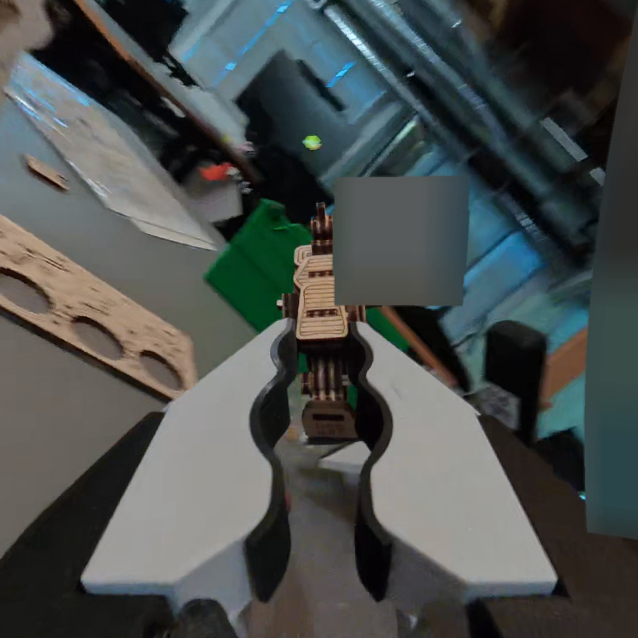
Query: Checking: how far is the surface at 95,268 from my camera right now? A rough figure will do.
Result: ~13 inches
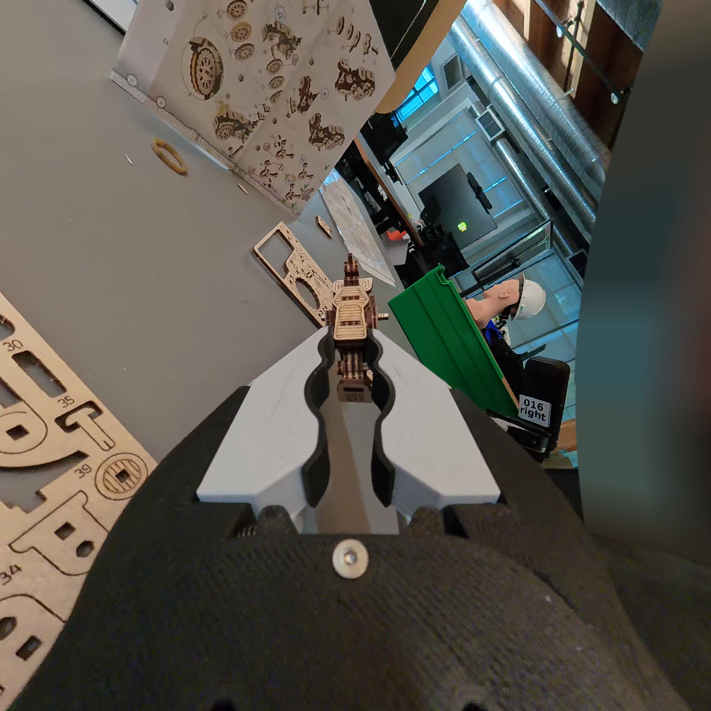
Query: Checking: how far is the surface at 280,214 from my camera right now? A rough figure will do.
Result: ~12 inches
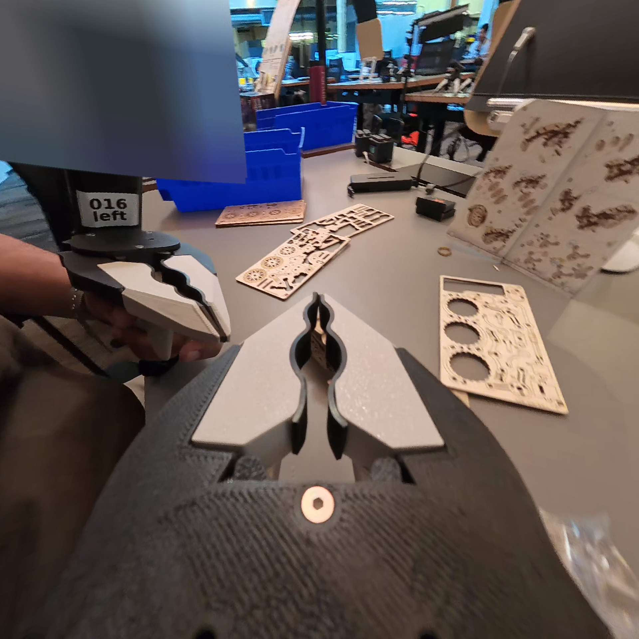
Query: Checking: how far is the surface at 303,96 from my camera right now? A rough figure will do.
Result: ~136 inches
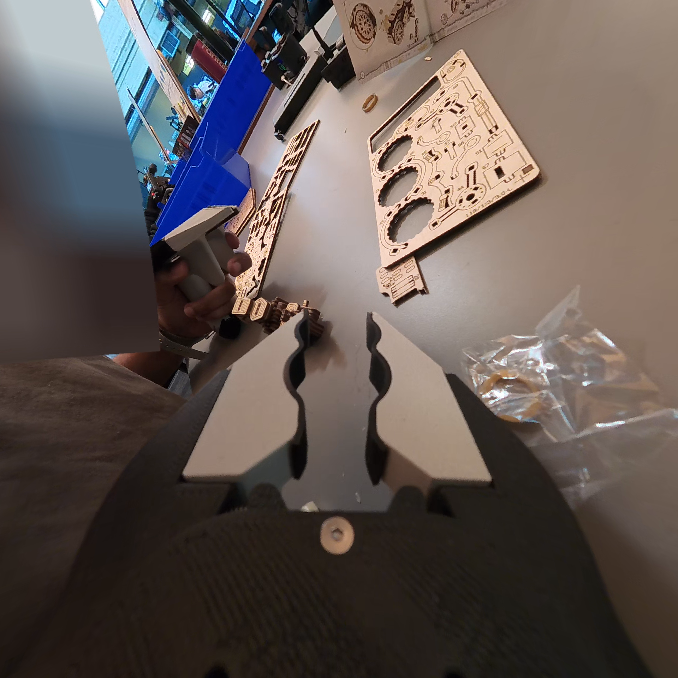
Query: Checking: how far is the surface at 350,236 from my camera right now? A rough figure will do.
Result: ~9 inches
